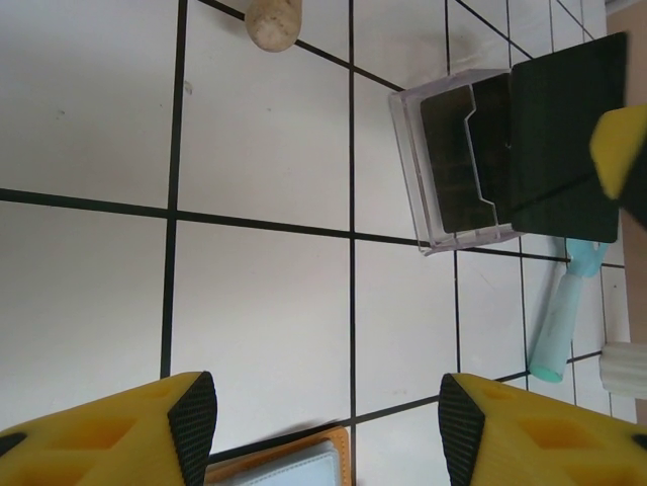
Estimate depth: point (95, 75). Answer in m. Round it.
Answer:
The estimated depth of point (95, 75) from the camera is 0.15 metres.
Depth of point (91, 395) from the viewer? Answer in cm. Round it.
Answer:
Point (91, 395) lies at roughly 14 centimetres from the camera.
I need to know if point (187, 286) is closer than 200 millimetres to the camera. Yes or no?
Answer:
Yes
